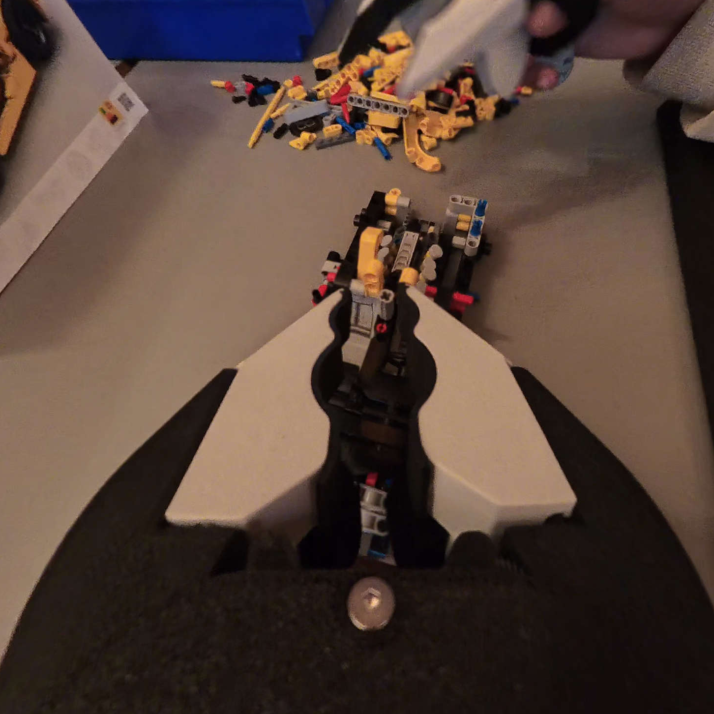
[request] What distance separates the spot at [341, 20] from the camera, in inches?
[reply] 16.3 in
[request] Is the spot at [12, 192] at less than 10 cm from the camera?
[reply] no
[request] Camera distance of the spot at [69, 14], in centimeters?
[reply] 29.8 cm
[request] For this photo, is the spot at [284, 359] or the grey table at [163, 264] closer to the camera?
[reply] the spot at [284, 359]
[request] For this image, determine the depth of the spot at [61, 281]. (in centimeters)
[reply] 28.1 cm
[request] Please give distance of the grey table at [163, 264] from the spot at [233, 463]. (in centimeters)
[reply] 24.6 cm
